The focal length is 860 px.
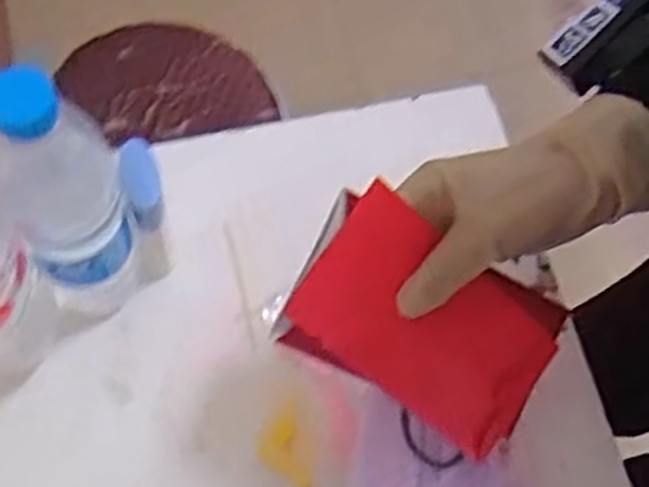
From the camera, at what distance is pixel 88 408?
0.53 meters

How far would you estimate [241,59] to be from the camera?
1.03 metres

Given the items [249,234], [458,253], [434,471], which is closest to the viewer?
[458,253]

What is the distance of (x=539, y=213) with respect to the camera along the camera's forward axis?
0.43m

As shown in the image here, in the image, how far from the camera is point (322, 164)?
62.7 centimetres

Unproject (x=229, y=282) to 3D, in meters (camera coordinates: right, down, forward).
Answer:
(-0.065, 0.026, 0.583)

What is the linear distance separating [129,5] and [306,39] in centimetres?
53.2

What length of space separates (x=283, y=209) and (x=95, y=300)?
5.78 inches

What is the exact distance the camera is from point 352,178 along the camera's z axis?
631 mm

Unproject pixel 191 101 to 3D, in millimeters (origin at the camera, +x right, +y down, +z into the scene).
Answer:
(-155, -166, 1001)

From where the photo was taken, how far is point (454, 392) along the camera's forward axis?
1.553ft

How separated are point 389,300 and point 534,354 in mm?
104

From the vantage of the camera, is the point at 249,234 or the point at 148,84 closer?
the point at 249,234

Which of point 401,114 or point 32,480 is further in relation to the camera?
point 401,114

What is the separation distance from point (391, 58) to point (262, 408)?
2.10m

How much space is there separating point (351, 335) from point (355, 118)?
24.0 cm

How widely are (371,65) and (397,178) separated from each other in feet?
6.44

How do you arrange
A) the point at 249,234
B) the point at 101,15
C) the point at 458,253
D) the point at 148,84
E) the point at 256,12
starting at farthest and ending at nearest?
1. the point at 256,12
2. the point at 101,15
3. the point at 148,84
4. the point at 249,234
5. the point at 458,253

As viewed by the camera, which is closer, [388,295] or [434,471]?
[388,295]

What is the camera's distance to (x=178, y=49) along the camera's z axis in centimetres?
103.0

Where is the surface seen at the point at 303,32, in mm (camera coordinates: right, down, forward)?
(-60, -599, 2463)

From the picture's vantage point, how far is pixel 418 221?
1.453ft

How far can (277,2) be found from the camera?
2.40m
